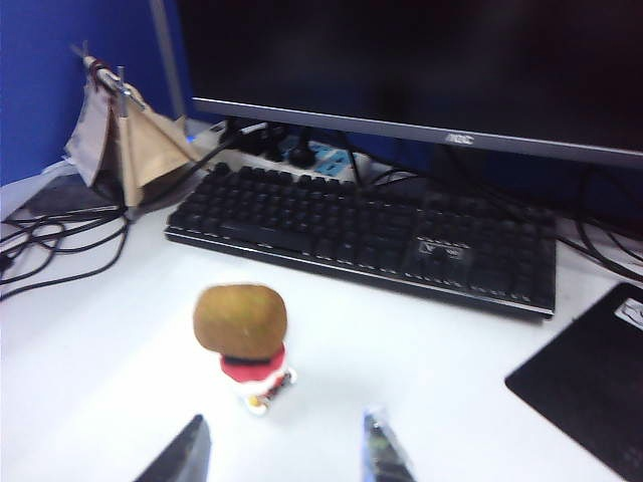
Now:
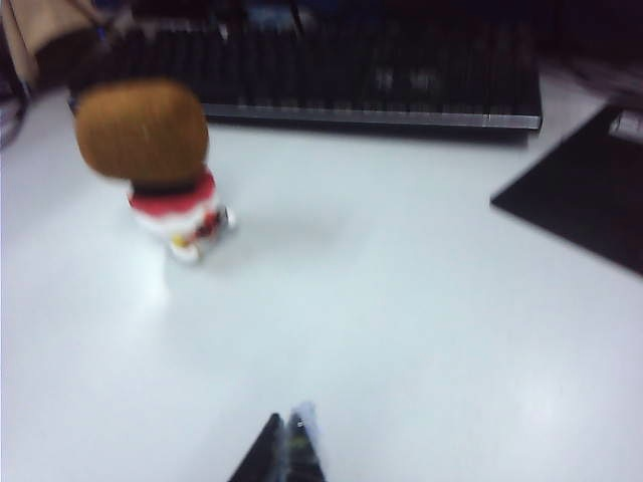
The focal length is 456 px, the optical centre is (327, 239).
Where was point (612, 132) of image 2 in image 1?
[617, 313]
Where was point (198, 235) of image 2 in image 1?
[267, 393]
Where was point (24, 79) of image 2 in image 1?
[130, 204]
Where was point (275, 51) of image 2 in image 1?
[336, 207]
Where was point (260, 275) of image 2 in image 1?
[312, 431]
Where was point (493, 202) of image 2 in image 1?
[506, 381]
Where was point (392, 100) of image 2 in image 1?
[430, 271]
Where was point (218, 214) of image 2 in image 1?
[284, 376]
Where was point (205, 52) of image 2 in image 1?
[279, 200]
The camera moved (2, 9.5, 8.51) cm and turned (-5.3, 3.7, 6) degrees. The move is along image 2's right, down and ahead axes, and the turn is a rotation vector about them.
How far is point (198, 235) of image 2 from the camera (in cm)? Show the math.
Same point in image 1: (267, 393)
Lens distortion: small
With the camera's turn undone = (267, 393) rotated by (5.3, -3.7, -6) degrees = (253, 355)
Shift in y = 355 - 235 = 120 px
Pixels from centre = 355 - 239 = 116 px
Depth = (focal length * move down - pixels from centre * move ahead) / shift = (456 * 9.5 - 116 * 8.51) / 120 = (4332 - 987.16) / 120 = 3344.84 / 120 = 27.9 cm
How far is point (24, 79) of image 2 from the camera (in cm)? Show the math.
Same point in image 1: (130, 204)
Lens distortion: small
With the camera's turn undone = (130, 204) rotated by (5.3, -3.7, -6) degrees = (87, 183)
Shift in y = 183 - 79 = 104 px
Pixels from centre = 183 - 239 = -56 px
Depth = (focal length * move down - pixels from centre * move ahead) / shift = (456 * 9.5 - (-56) * 8.51) / 104 = (4332 - (-476.56)) / 104 = 4808.56 / 104 = 46.2 cm
